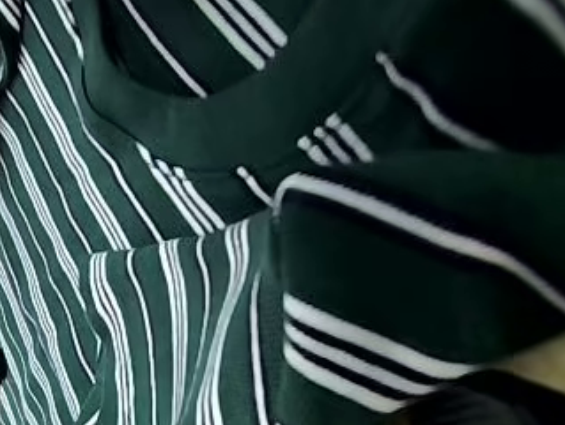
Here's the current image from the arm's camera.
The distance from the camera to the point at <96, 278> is 16.4 centimeters.
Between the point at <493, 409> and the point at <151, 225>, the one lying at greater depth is the point at <151, 225>.
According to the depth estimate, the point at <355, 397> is 7.6 centimeters from the camera.
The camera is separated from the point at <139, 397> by 14.7 centimeters.
